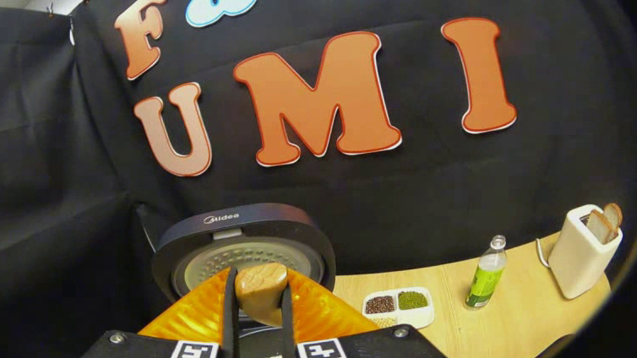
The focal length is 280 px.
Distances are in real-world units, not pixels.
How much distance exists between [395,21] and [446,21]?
13.3cm

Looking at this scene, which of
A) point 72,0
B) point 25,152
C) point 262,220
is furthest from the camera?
point 72,0

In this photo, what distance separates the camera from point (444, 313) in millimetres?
486

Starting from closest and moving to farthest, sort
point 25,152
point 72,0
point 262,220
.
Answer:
point 262,220 → point 25,152 → point 72,0

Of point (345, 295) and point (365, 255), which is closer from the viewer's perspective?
point (345, 295)

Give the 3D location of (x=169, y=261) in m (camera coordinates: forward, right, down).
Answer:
(0.277, -0.171, 0.119)

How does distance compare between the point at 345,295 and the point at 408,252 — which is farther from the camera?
the point at 408,252

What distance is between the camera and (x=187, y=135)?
2.449 feet

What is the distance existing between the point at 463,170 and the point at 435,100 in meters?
0.203

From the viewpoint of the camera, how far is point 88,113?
0.766m

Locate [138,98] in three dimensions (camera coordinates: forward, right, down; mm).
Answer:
(736, -605, -308)

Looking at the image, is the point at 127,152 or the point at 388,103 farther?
the point at 127,152

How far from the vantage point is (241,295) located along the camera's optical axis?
11.9 cm

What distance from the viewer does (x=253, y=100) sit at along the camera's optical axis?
2.177ft

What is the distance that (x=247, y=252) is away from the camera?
312 millimetres

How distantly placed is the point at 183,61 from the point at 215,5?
0.711 ft

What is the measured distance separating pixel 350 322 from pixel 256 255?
0.240 meters

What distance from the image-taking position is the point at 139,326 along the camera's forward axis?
0.803 meters

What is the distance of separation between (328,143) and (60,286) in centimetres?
99.1

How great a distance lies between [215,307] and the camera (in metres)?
0.101

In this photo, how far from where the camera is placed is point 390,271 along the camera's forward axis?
75.1 cm

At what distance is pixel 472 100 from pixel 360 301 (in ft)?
1.967

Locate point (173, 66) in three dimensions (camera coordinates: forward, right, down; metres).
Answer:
(0.663, -0.426, -0.387)
